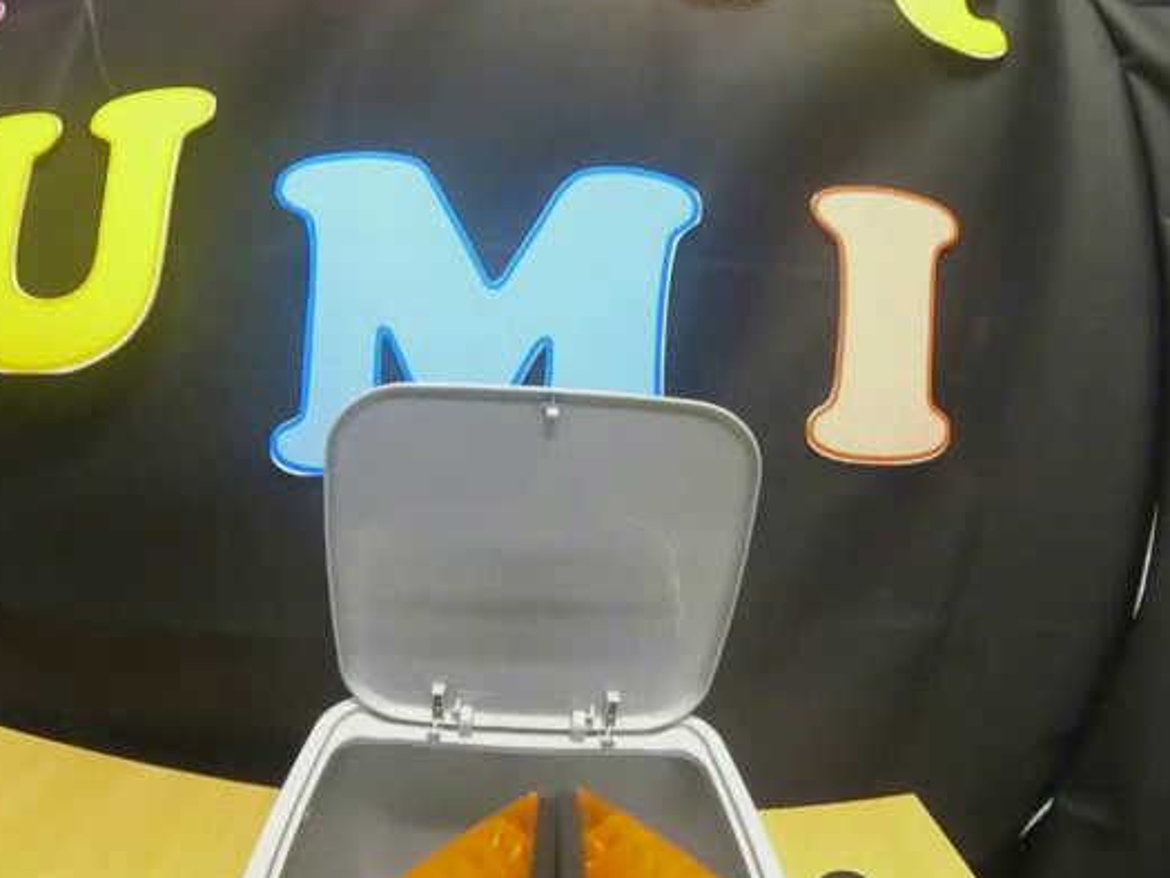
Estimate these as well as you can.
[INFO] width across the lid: 19.7 centimetres
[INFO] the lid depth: 31.8 centimetres
